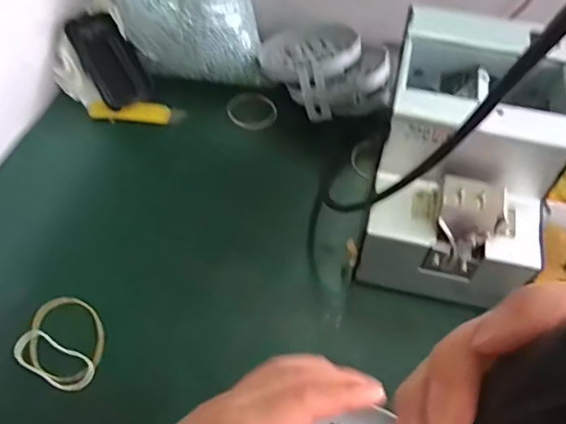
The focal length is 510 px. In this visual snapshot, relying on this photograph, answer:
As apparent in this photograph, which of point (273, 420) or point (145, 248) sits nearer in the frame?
point (273, 420)

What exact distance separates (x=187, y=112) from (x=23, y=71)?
15.8 cm

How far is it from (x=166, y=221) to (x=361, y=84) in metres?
0.235

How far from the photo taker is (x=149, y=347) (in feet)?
1.472

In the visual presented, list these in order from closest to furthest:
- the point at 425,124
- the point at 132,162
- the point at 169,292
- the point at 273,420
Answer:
the point at 273,420 → the point at 425,124 → the point at 169,292 → the point at 132,162

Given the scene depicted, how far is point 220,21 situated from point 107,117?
0.152 meters

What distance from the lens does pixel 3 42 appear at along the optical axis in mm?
470

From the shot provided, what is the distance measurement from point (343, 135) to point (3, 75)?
0.323m

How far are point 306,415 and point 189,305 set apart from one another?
22.2 centimetres

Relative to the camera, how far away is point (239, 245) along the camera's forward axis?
480 millimetres

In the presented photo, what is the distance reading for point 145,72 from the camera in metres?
0.548

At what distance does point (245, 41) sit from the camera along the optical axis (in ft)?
1.746

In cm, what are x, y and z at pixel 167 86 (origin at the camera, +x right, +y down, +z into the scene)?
(-12.3, -13.4, 55.1)

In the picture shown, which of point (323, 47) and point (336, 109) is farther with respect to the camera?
point (323, 47)

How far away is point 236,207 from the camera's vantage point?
19.42 inches

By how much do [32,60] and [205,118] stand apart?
174 mm

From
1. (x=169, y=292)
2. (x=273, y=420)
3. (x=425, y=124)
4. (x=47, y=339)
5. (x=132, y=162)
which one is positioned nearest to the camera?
(x=273, y=420)

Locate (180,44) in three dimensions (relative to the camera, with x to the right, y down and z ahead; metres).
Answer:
(-0.103, -0.168, 0.517)

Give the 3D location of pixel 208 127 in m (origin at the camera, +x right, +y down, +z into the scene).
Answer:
(-0.077, -0.088, 0.536)

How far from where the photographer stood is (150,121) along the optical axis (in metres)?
0.533

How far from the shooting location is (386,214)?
36.5 centimetres

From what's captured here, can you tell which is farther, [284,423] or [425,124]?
[425,124]

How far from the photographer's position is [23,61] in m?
0.498
